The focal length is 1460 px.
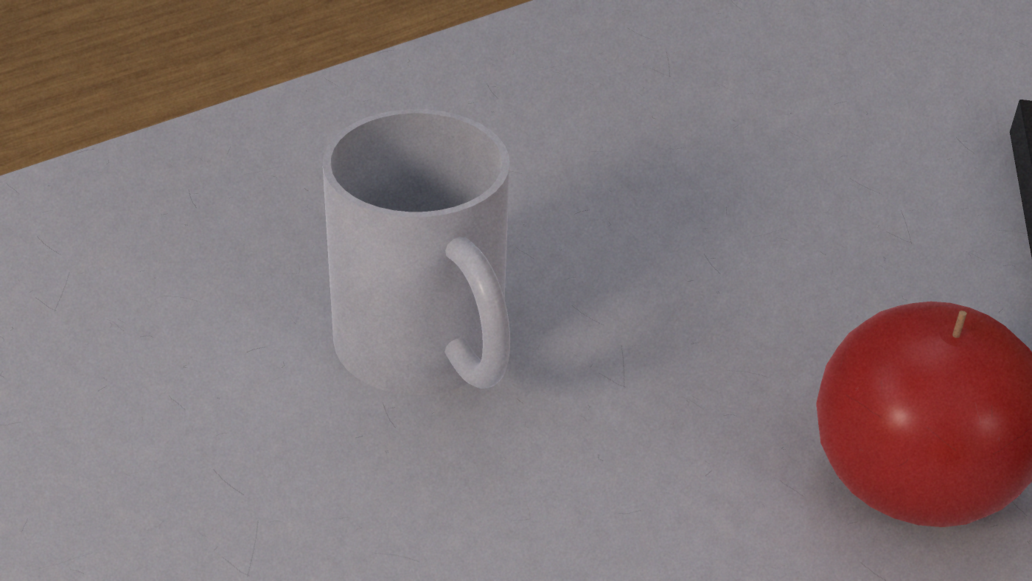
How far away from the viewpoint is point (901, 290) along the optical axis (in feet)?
2.103

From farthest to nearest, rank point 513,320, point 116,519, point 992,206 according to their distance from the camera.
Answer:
1. point 992,206
2. point 513,320
3. point 116,519

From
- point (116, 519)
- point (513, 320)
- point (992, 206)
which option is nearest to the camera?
point (116, 519)

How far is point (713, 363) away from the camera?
0.601 m

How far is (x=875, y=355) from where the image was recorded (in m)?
0.507

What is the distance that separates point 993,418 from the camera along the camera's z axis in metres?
0.490

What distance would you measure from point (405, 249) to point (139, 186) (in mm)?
201

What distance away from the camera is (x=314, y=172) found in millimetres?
693

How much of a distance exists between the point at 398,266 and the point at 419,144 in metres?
0.067

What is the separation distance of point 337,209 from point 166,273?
128 millimetres

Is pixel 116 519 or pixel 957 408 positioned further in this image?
pixel 116 519

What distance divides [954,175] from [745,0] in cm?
18.6

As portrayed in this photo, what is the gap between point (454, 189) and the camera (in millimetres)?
595

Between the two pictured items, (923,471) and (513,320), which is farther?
(513,320)

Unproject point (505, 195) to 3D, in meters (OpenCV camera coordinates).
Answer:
(-0.004, -0.036, 0.549)

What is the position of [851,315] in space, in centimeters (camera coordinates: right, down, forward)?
(14.4, 1.1, 62.7)

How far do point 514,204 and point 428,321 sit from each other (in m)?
0.137

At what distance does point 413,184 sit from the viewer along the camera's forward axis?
59.7cm

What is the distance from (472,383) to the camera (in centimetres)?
55.2

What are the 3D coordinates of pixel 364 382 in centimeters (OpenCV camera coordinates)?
(-6.1, 3.7, 58.5)

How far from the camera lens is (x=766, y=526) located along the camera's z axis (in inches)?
21.06

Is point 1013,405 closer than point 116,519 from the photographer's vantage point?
Yes

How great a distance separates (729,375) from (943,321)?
10.8cm
